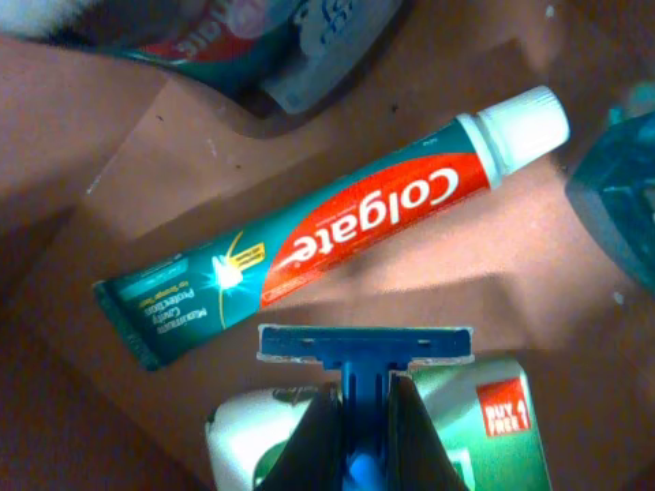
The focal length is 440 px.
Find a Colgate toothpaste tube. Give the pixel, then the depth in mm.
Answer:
(324, 239), 119 mm

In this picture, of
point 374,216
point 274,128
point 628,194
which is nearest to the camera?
point 628,194

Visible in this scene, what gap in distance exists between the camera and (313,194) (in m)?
0.124

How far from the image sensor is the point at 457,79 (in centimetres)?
12.6

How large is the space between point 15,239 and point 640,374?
0.193 m

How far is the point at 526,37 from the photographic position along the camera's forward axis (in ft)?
0.399

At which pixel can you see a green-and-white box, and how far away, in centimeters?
(475, 418), 10.8 centimeters

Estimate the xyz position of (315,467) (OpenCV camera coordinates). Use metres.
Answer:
(-0.002, 0.031, 0.062)

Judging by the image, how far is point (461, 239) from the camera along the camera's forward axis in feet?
0.428

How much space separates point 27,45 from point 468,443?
0.134 meters

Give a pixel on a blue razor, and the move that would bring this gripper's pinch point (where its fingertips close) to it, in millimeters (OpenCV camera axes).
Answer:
(366,345), offset (3, -15, -10)

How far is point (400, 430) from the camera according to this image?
0.070 metres

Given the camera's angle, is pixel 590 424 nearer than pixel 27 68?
No

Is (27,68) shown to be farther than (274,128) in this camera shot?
No

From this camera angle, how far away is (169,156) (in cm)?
14.4

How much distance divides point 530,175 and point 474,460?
79 mm

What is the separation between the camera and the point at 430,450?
0.210 ft

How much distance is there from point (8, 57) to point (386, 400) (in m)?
0.104

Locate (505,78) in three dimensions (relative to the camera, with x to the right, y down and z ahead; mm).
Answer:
(51, -48, 124)

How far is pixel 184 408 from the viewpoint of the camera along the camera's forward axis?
0.502 feet
